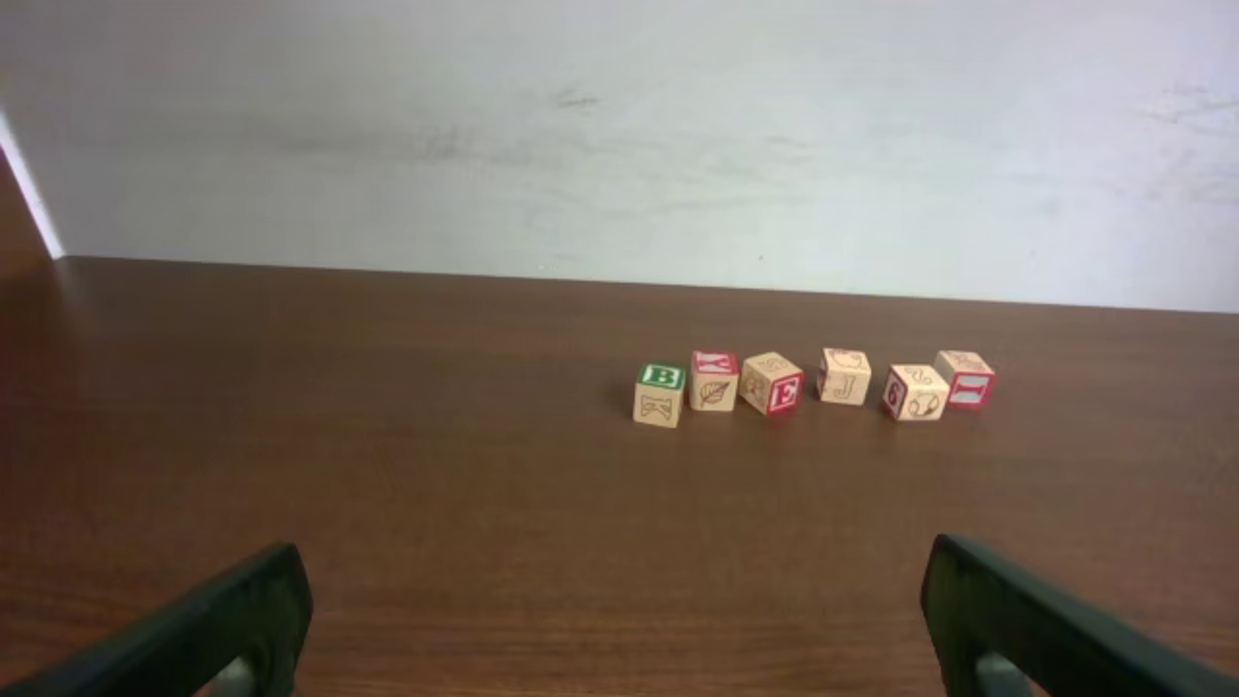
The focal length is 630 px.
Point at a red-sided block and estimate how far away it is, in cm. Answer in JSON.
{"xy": [967, 380], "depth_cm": 44.9}
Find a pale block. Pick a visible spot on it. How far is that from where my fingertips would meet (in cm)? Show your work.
Where the fingertips would meet: pixel (614, 573), depth ≈ 9.5 cm
Pale block: pixel (843, 376), depth ≈ 44.5 cm
Ahead = object depth - fingertip depth = 44.5 - 9.5 = 35.0 cm
Right of the fingertips ≈ 15.8 cm
Down from the fingertips ≈ -1.5 cm
Straight-line distance = √(ahead² + right² + down²) = √(35.0² + 15.8² + (-1.5)²) = 38.4 cm
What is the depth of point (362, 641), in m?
0.28
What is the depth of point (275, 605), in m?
0.09
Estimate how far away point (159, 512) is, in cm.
33.7
